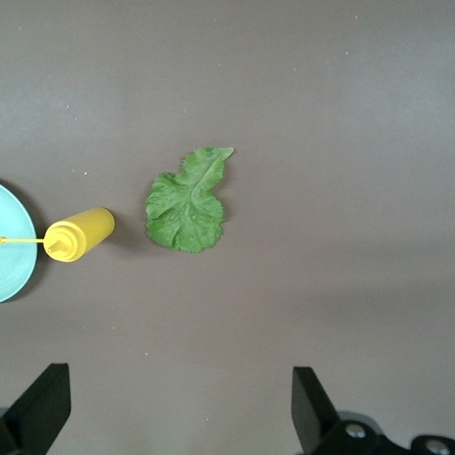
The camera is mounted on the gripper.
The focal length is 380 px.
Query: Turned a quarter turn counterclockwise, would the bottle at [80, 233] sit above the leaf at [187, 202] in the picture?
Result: No.
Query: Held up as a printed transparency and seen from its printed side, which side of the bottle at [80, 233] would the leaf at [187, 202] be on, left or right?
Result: Right.
